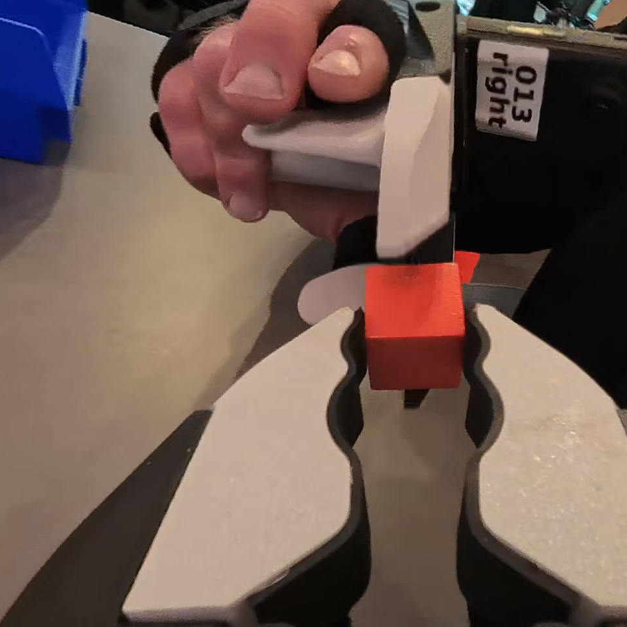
Question: Of the spot at x=139, y=337 and the spot at x=350, y=44, is the latter farther from the camera? Yes or no?
Answer: no

Question: Of the spot at x=204, y=461 and the spot at x=487, y=52, is the latter farther from the camera? Yes or no?
Answer: yes

Question: Of the spot at x=449, y=445 and the spot at x=388, y=0, is the latter farther from the camera? Yes or no?
Answer: yes

Question: How far is the spot at x=487, y=52 from the spot at x=204, y=461 in m?
Answer: 0.210

Question: Can you estimate how far the spot at x=41, y=253 is from the spot at x=388, y=0 in m?
Answer: 5.018

Question: Let me know the depth of the spot at x=41, y=253. Measure in m.
Answer: 0.383

